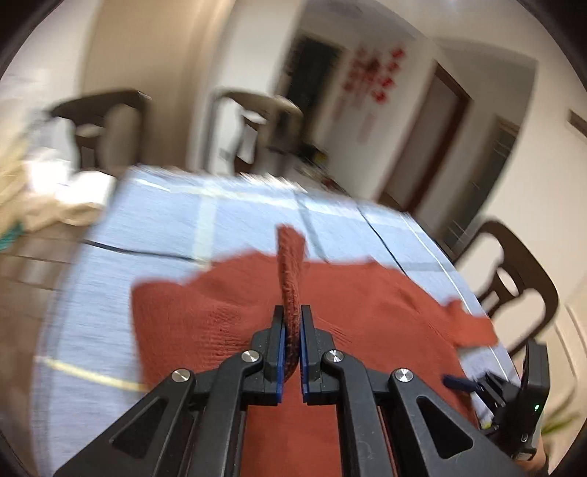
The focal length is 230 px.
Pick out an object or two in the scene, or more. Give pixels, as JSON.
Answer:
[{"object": "chair", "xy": [514, 279]}]

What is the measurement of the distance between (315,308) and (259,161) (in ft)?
2.924

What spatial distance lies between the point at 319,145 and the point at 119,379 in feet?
11.856

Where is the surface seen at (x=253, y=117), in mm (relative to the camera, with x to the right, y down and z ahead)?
(-164, -602, 876)

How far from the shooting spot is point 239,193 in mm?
392

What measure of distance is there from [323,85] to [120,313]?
12.422 feet

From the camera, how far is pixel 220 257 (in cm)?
27.5

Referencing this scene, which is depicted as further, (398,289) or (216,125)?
(216,125)

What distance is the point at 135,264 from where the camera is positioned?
8.57 inches

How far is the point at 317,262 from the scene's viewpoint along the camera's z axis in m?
0.319

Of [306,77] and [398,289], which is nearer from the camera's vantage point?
[398,289]

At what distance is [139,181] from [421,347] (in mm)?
511

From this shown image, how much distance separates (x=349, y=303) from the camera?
27.6 centimetres

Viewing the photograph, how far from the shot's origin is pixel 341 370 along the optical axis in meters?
0.070

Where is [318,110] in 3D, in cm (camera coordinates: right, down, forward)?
(44.6, -219.3, 299.4)

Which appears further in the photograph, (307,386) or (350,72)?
(350,72)

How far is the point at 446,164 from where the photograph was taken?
222.6cm

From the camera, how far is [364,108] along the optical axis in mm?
2222
